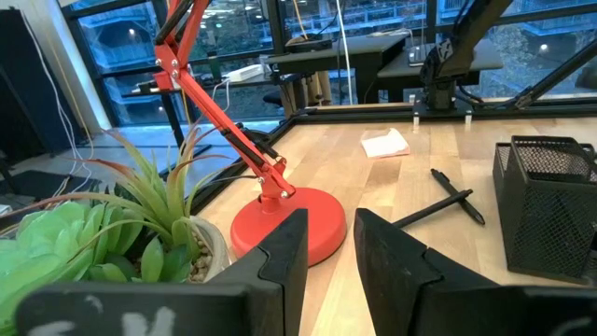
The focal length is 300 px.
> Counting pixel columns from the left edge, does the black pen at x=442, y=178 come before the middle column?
no
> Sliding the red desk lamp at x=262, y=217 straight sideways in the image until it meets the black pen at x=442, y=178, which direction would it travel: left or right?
right
